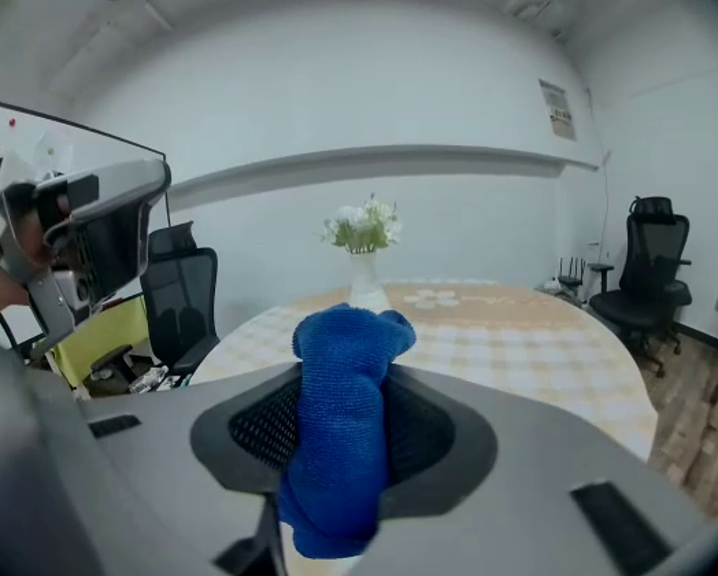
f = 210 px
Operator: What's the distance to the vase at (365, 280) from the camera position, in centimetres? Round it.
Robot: 42
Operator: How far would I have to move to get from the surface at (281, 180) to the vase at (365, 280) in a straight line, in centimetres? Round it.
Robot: 118
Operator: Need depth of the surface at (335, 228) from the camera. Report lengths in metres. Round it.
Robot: 0.40
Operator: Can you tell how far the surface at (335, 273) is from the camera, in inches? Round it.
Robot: 55
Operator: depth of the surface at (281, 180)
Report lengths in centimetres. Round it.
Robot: 122
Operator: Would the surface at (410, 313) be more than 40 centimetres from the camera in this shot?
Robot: yep
